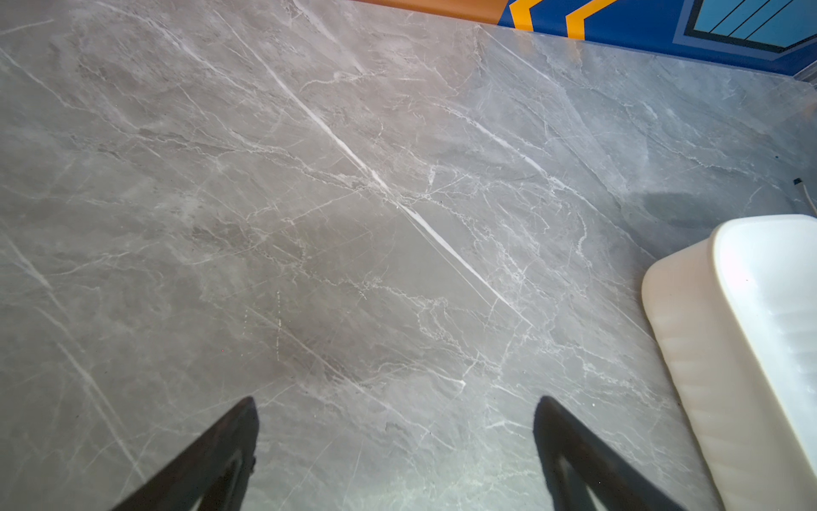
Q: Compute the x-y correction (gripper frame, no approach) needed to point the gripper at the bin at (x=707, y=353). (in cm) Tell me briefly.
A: Go 20.9 centimeters to the right and 5.9 centimeters down.
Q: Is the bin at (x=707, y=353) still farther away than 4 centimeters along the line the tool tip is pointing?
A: Yes
